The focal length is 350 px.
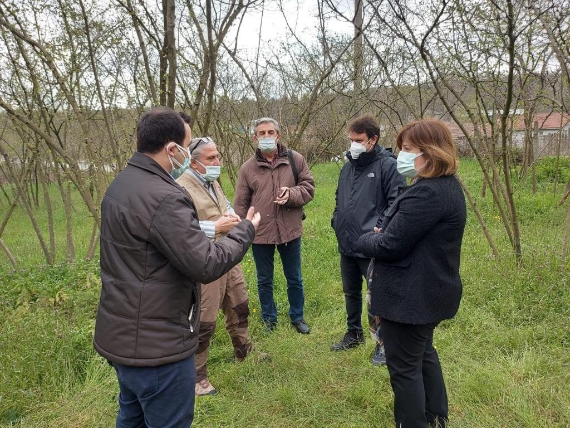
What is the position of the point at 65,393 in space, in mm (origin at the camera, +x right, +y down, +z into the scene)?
(-1603, 1309, 2574)

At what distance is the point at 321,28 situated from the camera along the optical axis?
4.42 meters

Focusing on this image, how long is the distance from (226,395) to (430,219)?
194cm

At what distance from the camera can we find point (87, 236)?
858cm

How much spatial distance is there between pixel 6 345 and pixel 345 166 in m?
3.13

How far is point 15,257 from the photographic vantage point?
6.72 metres

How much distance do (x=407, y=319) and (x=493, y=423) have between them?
109cm

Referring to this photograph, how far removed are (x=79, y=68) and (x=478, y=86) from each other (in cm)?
451

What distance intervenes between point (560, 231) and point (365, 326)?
142 inches

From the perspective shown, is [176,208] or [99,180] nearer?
[176,208]

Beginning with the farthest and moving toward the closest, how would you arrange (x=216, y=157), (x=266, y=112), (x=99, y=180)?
(x=266, y=112) > (x=99, y=180) > (x=216, y=157)

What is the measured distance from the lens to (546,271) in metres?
3.56

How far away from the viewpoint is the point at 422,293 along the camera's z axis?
1.69 metres

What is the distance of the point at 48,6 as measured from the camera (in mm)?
3908

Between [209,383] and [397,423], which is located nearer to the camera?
[397,423]

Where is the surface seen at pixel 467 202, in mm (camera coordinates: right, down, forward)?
(3768, -235, 7250)

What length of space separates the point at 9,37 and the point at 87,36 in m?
1.99

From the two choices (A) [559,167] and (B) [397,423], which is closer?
(B) [397,423]

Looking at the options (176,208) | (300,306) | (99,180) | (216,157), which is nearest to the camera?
(176,208)

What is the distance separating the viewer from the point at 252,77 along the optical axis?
22.9ft

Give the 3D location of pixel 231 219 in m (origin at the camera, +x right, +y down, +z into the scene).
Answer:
(-0.32, 0.03, 2.10)

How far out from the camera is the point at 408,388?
69.7 inches

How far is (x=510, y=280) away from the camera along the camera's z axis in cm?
362
